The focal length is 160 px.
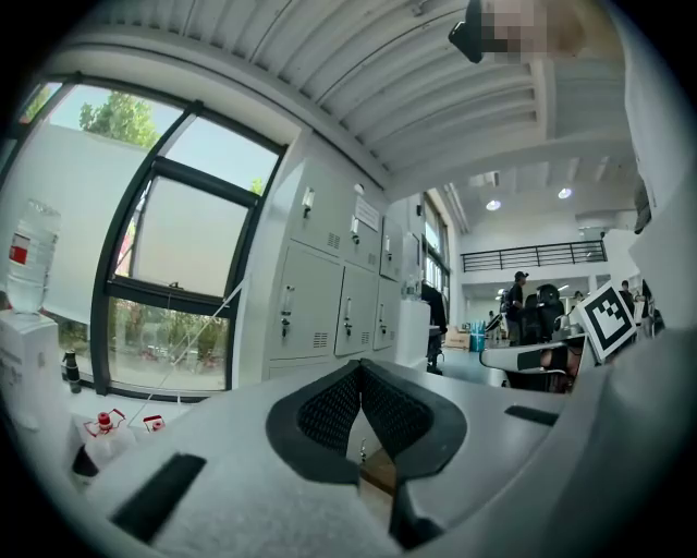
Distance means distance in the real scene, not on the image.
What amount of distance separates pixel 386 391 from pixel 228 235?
4.474ft

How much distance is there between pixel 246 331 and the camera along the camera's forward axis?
68.4cm

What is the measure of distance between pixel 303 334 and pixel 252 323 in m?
0.245

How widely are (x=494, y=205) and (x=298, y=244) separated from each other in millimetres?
6841

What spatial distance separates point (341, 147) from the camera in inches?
54.84

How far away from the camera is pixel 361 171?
5.469 ft

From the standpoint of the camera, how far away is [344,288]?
2.525ft

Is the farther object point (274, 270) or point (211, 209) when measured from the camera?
point (211, 209)

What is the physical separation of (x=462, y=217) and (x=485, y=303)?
11.050 feet

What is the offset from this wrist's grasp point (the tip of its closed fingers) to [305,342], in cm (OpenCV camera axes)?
(-19.0, 19.5, 49.6)

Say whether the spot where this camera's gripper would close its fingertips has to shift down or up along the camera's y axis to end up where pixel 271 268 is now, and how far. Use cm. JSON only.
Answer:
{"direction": "up", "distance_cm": 9.2}

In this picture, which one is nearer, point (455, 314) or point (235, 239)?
point (235, 239)

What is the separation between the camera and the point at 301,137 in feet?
3.603

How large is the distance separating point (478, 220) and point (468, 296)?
10.066 feet

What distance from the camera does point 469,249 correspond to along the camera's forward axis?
18.243 ft

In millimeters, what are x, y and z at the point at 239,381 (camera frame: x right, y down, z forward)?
(-599, 546, 688)

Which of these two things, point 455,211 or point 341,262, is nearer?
point 341,262

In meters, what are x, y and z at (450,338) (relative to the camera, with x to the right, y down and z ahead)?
(2.734, 1.654, 4.055)

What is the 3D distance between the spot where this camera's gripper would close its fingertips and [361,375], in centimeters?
1.5

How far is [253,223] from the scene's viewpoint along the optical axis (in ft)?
3.559

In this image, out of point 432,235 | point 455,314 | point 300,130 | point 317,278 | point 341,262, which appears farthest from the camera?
point 455,314

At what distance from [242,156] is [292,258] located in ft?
4.216

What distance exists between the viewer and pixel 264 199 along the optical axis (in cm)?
114.8

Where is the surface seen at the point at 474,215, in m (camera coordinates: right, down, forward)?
(4.753, -2.493, 5.324)

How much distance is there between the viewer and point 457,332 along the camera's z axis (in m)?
3.974

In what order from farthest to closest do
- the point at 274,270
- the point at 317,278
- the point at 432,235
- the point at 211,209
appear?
the point at 432,235 > the point at 211,209 > the point at 317,278 > the point at 274,270

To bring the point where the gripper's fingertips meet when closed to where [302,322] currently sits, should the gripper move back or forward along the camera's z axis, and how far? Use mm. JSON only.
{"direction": "forward", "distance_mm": 494}
